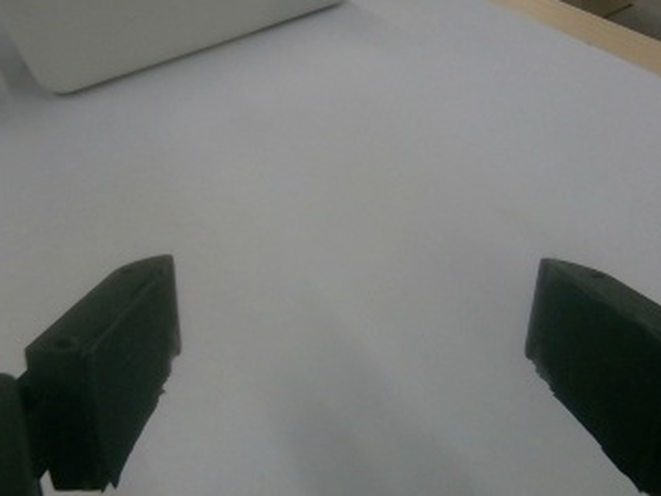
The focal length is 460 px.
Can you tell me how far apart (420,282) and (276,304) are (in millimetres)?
68

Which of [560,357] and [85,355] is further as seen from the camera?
[560,357]

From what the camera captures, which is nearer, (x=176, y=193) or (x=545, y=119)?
(x=176, y=193)

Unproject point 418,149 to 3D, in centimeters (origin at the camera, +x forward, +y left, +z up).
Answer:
(28.3, -5.3, 6.0)

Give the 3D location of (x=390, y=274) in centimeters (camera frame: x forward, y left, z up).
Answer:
(22.2, -2.9, -1.3)

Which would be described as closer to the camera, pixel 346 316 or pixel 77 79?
pixel 346 316

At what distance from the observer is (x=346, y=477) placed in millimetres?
165

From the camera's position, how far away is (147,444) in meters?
0.171

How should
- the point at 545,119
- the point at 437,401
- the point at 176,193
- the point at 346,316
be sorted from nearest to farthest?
the point at 437,401, the point at 346,316, the point at 176,193, the point at 545,119

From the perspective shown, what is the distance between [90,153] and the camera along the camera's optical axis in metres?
0.276

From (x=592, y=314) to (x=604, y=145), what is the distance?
248 millimetres

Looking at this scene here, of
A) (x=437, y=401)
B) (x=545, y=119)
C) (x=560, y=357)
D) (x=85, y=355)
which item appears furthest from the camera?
(x=545, y=119)

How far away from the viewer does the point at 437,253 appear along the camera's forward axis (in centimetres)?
23.2

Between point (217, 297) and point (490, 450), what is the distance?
129 mm

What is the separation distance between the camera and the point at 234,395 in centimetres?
18.4

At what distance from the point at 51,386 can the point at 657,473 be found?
9.1 cm

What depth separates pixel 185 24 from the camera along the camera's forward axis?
32.8cm

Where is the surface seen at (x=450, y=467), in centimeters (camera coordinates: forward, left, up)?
(16.8, -4.3, -8.0)

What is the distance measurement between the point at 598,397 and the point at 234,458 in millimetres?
130

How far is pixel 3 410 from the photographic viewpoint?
0.056m

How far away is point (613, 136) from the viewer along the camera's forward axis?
11.47 inches

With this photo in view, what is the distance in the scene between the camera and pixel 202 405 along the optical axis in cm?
18.1

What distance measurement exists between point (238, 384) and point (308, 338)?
3.5cm
